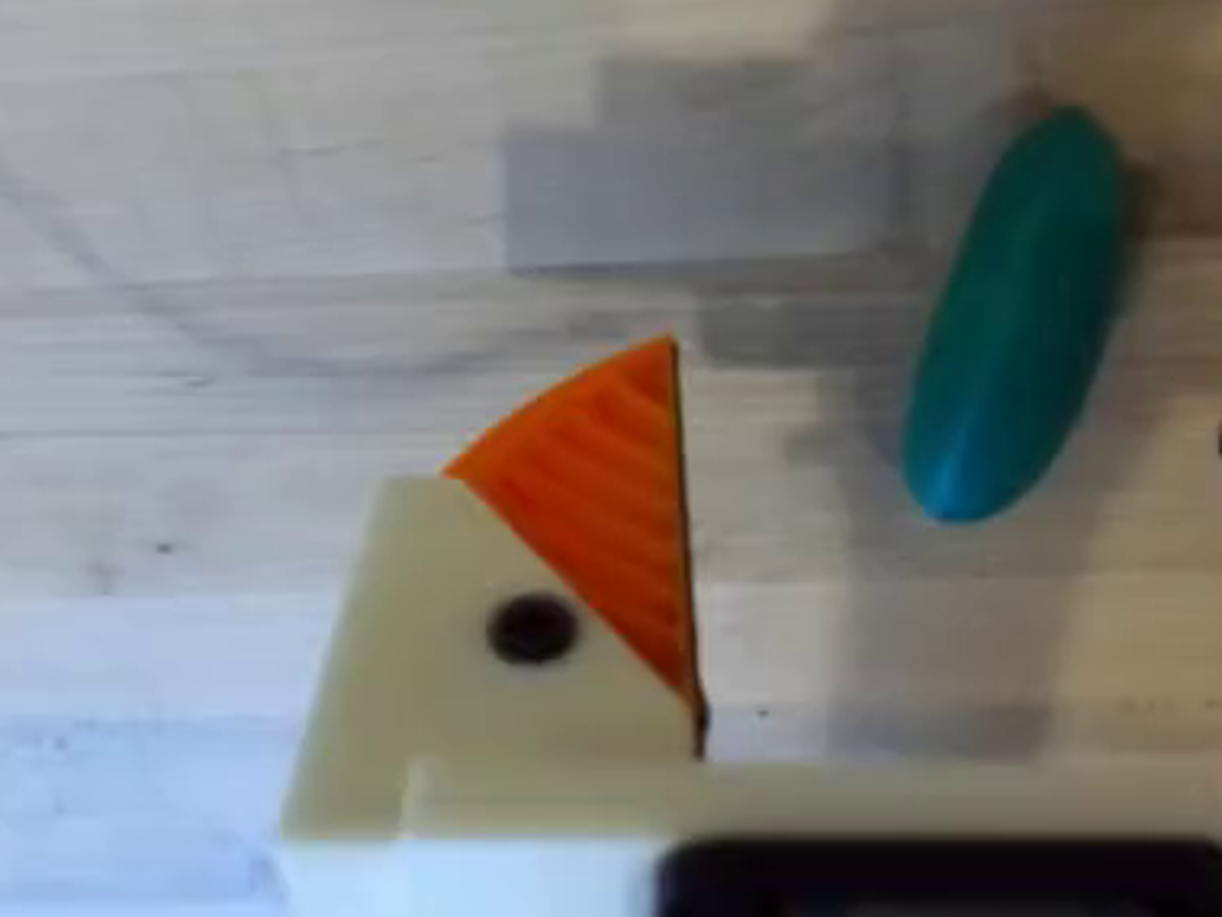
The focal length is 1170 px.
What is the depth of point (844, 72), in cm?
22.1
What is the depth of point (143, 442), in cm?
27.7
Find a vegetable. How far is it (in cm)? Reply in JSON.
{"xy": [1021, 313], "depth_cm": 21.3}
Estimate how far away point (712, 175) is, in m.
0.233
